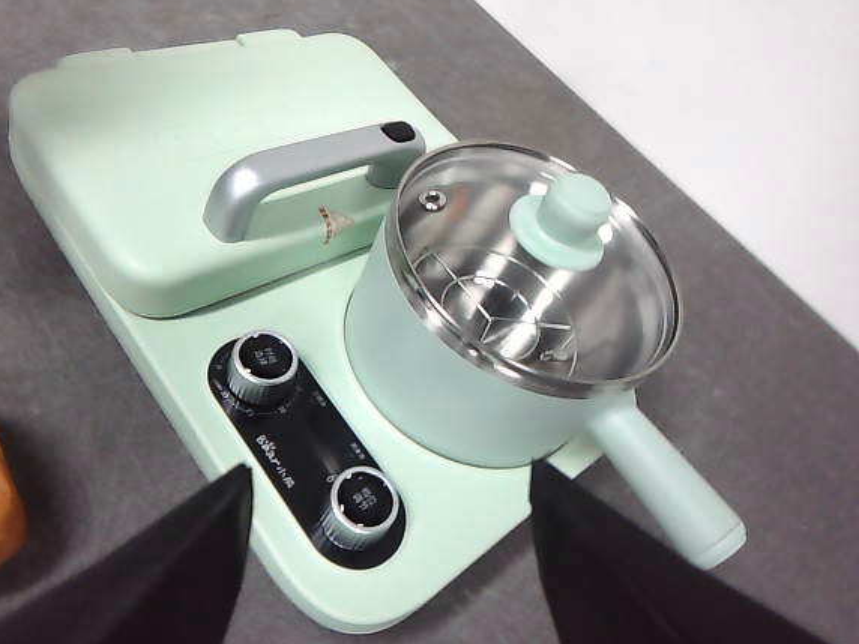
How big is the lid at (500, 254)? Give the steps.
Physical size ≈ 15.3 cm
Edges: (395, 203), (675, 339)
Apparent size = √((675 − 395)² + (339 − 203)²) = 311 px
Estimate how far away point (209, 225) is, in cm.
35.0
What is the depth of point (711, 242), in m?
0.66
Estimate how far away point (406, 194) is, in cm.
34.3
